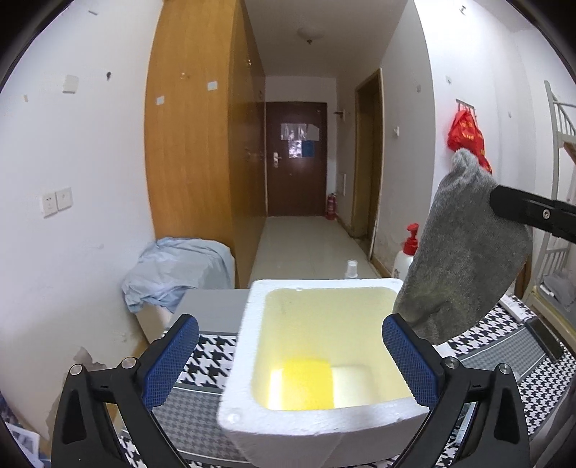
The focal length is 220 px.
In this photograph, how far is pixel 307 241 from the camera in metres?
2.84

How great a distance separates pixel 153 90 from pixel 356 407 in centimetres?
168.6

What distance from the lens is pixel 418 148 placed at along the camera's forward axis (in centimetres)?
124.3

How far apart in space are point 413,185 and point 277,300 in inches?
61.48

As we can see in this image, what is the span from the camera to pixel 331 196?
3.65m

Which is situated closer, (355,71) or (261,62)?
(355,71)

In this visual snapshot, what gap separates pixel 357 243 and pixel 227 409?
9.241 ft

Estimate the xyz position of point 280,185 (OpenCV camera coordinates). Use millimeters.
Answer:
(-148, -1109, 3707)

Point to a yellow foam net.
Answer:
(306,381)

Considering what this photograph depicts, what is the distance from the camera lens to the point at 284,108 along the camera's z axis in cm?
317.0

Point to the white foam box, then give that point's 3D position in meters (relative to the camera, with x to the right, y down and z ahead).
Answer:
(316, 424), at (0.016, 0.100, 0.098)

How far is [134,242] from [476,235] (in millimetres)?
1461

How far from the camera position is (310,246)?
2.67 m

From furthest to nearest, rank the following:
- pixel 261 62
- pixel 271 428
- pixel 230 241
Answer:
pixel 261 62 > pixel 230 241 > pixel 271 428

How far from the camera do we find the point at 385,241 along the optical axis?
1937 millimetres

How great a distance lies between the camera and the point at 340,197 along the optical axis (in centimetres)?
338.9

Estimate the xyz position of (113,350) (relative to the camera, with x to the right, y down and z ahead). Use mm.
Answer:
(-928, 530, 804)

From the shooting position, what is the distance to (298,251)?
8.451 feet

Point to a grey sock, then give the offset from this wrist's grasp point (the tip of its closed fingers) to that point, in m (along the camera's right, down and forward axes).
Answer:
[464,259], offset (0.106, -0.029, -0.027)

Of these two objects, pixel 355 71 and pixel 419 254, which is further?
pixel 355 71
